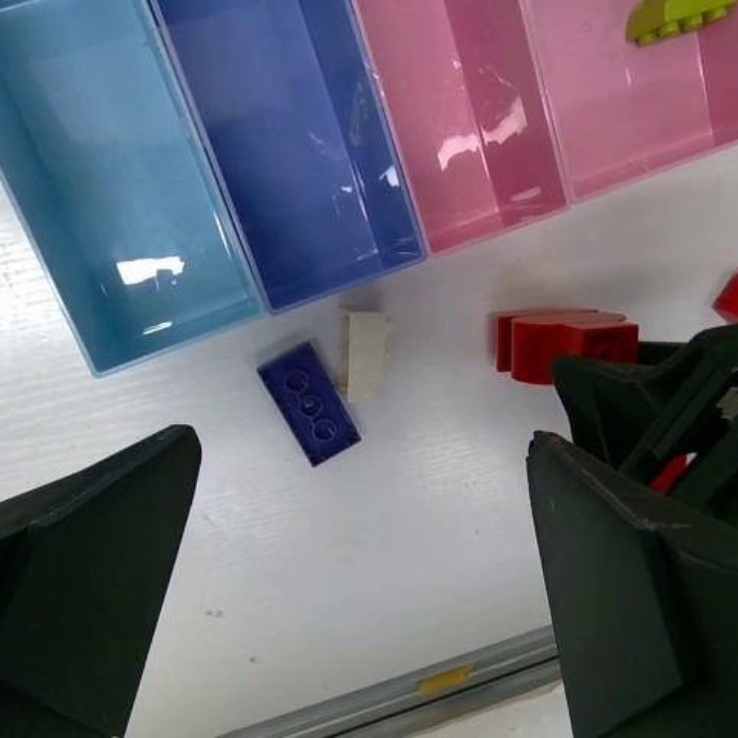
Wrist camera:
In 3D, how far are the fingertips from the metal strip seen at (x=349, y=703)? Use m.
0.310 m

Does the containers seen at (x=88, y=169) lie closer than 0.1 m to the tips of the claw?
No

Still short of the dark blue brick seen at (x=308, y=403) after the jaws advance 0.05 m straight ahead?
Yes

